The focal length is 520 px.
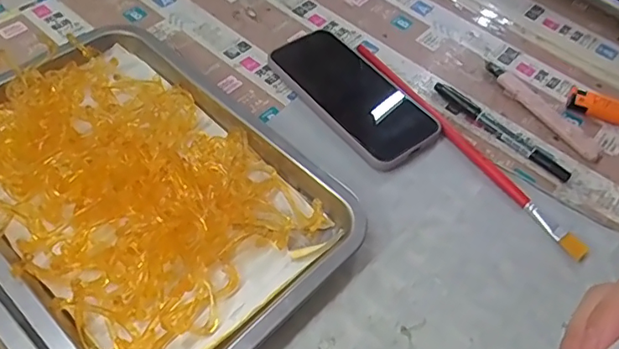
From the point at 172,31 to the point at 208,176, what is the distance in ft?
0.676

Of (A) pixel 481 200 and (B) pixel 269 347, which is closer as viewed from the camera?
(B) pixel 269 347

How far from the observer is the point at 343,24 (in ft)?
1.784

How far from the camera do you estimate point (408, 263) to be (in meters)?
0.374

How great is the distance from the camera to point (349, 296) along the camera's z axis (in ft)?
1.167

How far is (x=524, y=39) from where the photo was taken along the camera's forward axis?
1.807ft

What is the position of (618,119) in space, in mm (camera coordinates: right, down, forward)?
(283, -50, 478)

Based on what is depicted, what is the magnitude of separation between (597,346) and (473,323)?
173mm

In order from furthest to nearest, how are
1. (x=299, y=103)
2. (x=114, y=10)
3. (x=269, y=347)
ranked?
(x=114, y=10) > (x=299, y=103) > (x=269, y=347)

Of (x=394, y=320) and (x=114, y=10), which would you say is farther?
(x=114, y=10)

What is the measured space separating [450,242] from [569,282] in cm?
8.7

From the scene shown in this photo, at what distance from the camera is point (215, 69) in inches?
19.26

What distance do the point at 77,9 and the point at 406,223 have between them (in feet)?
1.279

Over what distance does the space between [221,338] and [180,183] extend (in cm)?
10.9

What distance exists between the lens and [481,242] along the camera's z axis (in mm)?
392

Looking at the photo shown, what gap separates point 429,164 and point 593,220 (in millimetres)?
134

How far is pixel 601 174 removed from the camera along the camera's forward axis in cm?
44.4

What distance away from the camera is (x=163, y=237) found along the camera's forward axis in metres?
0.334

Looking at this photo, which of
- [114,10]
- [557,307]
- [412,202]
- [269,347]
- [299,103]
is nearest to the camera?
[269,347]

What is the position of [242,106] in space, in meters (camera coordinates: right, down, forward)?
(-0.057, -0.058, 0.446)

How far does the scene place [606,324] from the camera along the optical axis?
0.615 ft

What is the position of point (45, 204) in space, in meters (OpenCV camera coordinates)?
(-0.188, 0.021, 0.372)

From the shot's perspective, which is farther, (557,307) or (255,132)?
(255,132)
